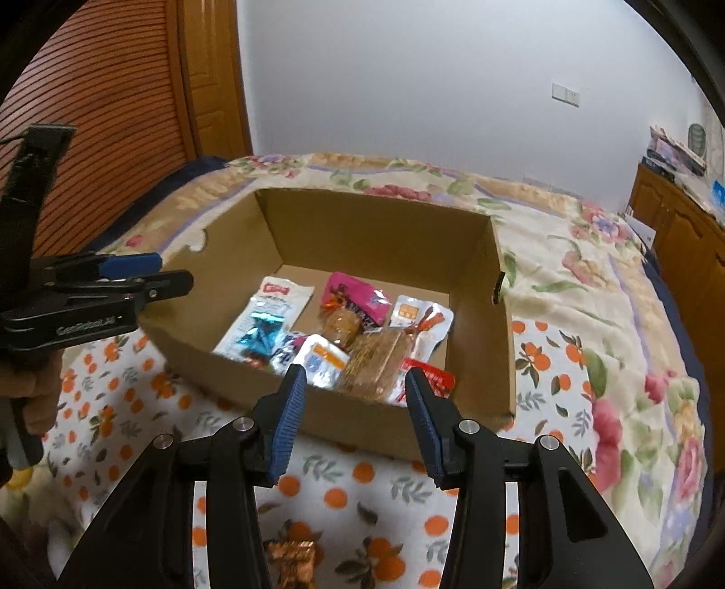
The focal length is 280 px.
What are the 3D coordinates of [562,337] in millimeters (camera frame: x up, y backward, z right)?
(-50, -297, 278)

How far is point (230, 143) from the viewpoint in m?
1.509

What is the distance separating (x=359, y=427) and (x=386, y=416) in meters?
0.038

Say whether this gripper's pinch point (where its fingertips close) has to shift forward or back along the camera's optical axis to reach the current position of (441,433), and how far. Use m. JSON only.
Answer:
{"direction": "back", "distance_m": 0.056}

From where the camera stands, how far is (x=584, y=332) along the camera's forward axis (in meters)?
0.323

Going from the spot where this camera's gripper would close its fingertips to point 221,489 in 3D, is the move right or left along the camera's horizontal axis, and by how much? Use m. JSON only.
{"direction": "left", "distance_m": 0.034}

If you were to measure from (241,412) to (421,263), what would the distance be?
0.905 feet

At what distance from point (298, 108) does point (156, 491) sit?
192.1cm

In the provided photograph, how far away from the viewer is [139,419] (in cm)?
23.1

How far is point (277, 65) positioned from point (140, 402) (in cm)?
190.4

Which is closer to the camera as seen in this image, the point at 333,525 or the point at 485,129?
the point at 333,525

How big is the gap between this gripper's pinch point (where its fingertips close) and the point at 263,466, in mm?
71

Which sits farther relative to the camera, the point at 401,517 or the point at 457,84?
the point at 457,84

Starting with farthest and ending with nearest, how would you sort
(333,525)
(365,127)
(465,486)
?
(365,127) → (333,525) → (465,486)

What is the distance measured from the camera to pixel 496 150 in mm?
1266

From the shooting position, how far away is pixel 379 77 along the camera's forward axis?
1192 mm

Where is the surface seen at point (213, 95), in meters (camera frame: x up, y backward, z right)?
(1.258, -1.201, -0.867)

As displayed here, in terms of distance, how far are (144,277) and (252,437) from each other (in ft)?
0.445

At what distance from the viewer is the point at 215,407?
0.254 m

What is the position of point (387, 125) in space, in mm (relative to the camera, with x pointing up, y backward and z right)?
(1020, -1393, 188)

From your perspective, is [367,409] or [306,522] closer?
[367,409]

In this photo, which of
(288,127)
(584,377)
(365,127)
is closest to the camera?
(584,377)

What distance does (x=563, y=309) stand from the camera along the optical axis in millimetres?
358

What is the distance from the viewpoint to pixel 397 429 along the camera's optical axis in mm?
157

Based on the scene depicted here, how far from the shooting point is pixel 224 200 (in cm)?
64.9

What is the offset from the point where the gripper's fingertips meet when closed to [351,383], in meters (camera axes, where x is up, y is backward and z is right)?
(-0.036, -0.107, -0.004)

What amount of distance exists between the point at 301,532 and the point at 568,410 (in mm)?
300
